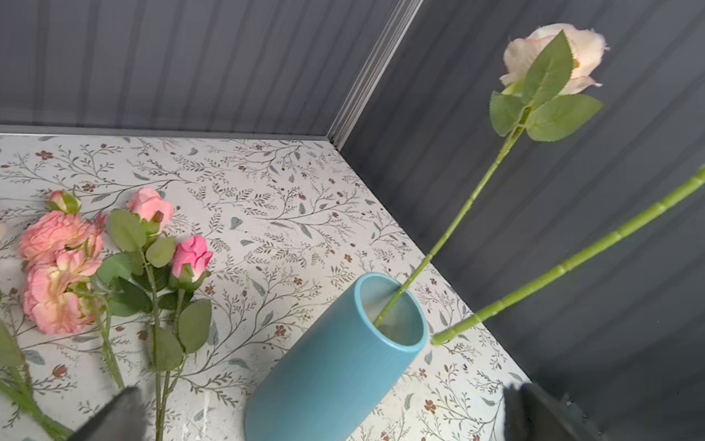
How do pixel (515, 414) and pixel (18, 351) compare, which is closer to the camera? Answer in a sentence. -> That's pixel (515, 414).
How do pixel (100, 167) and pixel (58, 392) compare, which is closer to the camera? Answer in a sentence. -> That's pixel (58, 392).
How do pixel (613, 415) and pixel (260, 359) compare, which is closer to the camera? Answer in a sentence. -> That's pixel (260, 359).
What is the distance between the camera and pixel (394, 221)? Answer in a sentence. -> The camera is 84.7 centimeters from pixel (394, 221).
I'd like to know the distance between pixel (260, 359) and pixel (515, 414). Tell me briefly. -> About 41.1 centimeters apart.
